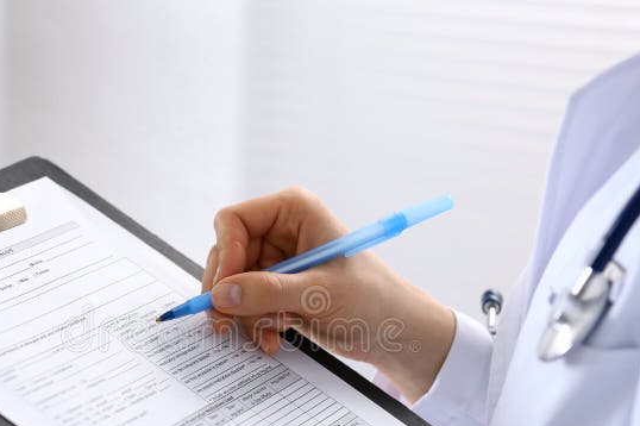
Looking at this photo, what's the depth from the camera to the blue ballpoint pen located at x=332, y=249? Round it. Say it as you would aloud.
Seventy-one centimetres.
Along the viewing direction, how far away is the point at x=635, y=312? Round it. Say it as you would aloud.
Fifty-eight centimetres.
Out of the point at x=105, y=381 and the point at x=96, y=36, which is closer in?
The point at x=105, y=381.
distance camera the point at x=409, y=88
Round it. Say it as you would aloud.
Ninety-seven centimetres.
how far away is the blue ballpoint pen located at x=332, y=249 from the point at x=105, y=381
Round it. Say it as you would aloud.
Fourteen centimetres.
